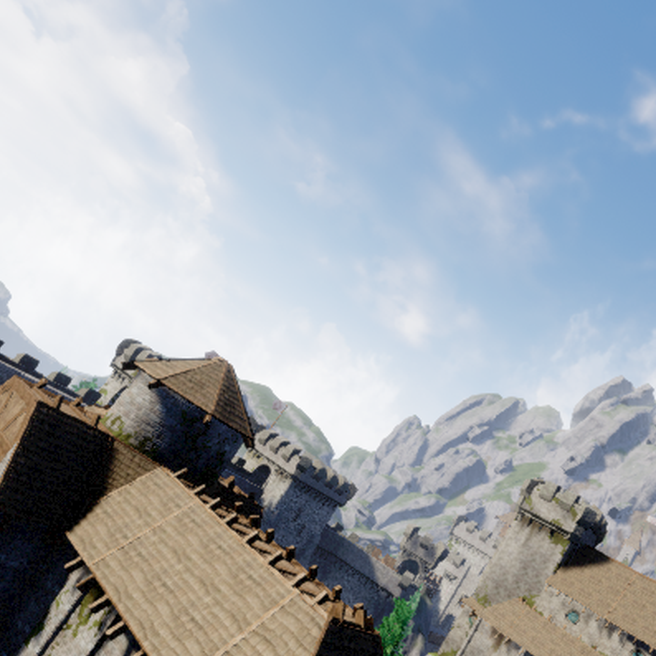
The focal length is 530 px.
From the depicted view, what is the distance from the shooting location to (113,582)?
16.3m

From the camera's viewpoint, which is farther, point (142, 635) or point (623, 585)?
point (623, 585)

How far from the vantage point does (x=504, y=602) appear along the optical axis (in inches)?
1760

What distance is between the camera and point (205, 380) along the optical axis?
77.5 feet

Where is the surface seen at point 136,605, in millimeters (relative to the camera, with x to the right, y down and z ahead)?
(-5508, 8223, 15326)

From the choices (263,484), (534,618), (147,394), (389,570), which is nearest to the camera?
(147,394)

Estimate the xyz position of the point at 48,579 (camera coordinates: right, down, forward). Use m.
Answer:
(-9.54, 8.89, 18.78)

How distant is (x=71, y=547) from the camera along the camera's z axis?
19.1 metres

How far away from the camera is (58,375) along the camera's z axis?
50.4 metres

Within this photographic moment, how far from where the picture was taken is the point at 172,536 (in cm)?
1769

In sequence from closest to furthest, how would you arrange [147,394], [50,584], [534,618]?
[50,584]
[147,394]
[534,618]

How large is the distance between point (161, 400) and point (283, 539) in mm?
45996

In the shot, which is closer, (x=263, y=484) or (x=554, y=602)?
(x=554, y=602)

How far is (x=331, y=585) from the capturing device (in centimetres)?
6888

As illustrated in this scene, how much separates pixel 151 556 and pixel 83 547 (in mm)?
2581

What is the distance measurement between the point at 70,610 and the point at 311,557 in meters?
56.8

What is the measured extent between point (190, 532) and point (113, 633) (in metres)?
3.70

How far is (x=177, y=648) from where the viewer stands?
13701mm

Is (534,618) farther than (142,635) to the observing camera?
Yes

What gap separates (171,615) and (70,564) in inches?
186

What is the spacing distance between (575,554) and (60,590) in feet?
152

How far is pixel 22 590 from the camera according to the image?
1909cm

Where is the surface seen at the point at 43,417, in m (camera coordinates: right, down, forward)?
(-9.69, 3.36, 19.72)
